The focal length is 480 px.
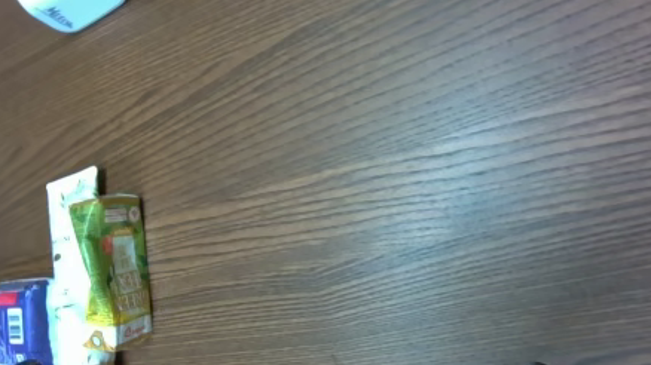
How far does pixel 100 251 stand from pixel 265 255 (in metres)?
0.14

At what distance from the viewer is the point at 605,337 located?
32.1 cm

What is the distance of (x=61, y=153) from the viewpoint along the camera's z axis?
0.48 meters

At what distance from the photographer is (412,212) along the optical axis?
36.4cm

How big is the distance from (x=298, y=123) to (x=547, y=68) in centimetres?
18.2

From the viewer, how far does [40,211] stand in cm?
48.5

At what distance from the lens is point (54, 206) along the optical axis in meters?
0.46

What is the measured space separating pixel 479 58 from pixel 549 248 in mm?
140

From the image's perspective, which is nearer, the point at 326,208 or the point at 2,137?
the point at 326,208

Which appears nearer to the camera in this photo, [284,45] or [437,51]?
[437,51]

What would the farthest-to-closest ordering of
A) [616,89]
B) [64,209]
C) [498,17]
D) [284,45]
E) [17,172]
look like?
[17,172]
[64,209]
[284,45]
[498,17]
[616,89]

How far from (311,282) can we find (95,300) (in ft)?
0.60

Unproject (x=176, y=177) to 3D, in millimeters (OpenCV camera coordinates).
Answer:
(-137, -5, 433)

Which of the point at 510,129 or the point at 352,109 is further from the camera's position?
the point at 352,109

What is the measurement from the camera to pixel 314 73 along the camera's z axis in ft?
1.30

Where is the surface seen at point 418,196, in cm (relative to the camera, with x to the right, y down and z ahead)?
(6.8, 1.1, 36.4)

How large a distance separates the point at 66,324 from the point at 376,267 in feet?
0.93

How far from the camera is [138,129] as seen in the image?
450 millimetres

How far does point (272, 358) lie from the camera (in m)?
0.39

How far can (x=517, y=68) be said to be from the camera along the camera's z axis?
34.9 centimetres

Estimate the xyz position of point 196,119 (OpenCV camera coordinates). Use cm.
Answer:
(-11.6, -5.7, 42.9)

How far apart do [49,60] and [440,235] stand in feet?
1.42

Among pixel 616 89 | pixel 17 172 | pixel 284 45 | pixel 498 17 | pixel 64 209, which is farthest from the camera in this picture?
pixel 17 172
